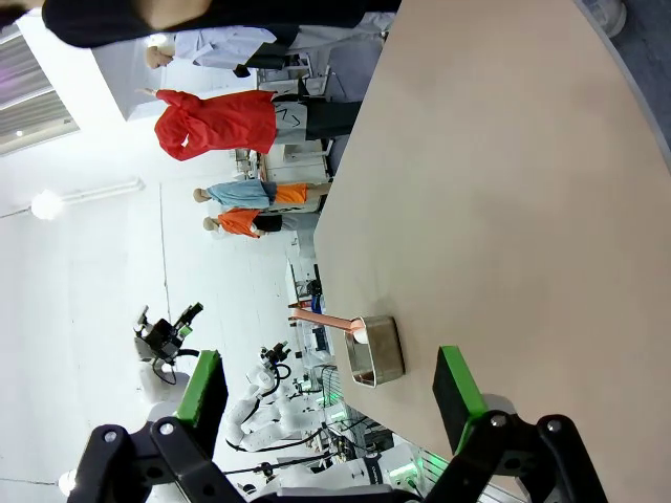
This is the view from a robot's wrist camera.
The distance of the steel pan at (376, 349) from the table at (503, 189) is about 0.37 meters.
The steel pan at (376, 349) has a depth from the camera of 0.60 meters.
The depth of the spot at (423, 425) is 0.56 meters.
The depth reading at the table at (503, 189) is 0.31 meters.
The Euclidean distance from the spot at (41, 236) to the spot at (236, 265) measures 3.16 meters.
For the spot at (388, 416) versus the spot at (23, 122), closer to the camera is the spot at (388, 416).
